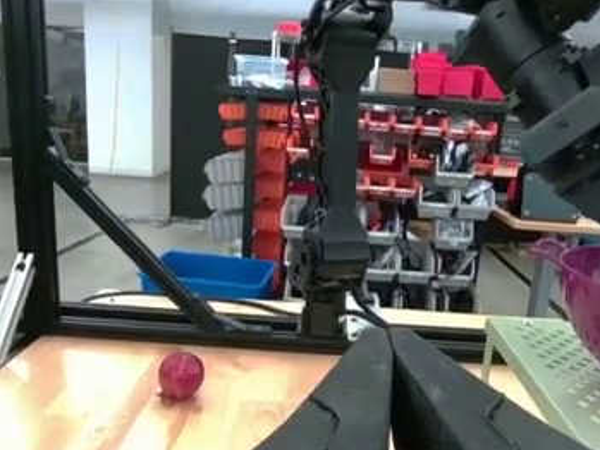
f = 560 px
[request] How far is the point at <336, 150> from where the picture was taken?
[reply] 0.67 m
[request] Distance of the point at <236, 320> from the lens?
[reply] 0.76 m
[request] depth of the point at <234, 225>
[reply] 2.91 m
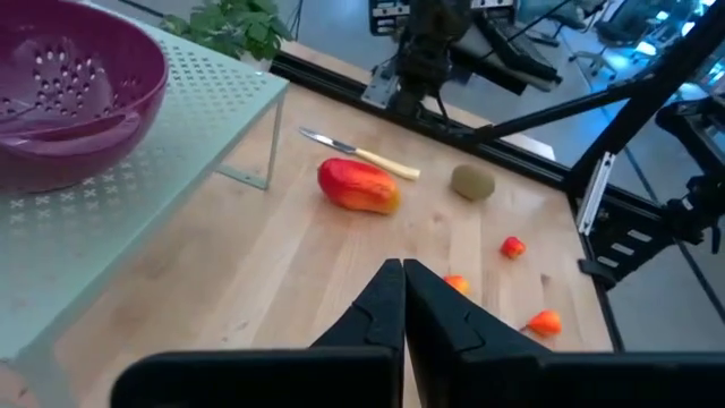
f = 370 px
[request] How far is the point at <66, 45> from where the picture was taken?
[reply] 0.24 m
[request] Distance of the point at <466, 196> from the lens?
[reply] 0.60 m
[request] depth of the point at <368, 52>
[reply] 2.98 m
